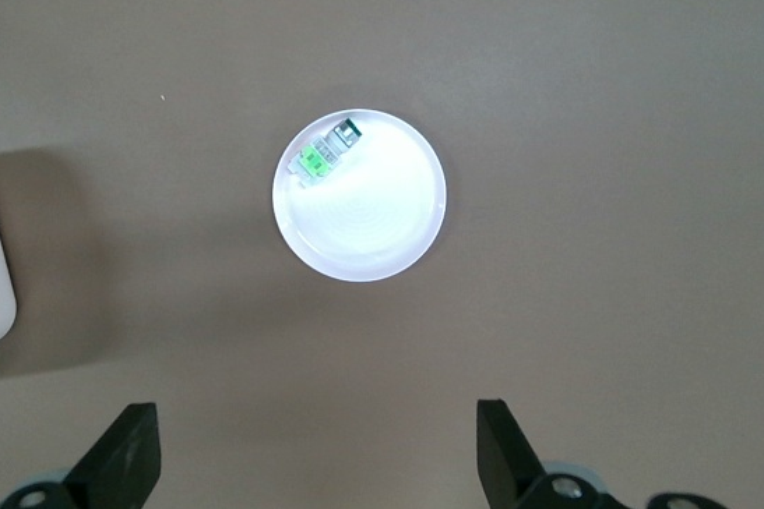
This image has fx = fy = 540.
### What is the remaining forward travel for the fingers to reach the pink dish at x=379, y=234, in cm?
42.8 centimetres

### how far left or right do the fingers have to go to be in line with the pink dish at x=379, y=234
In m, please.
0.042 metres to the right

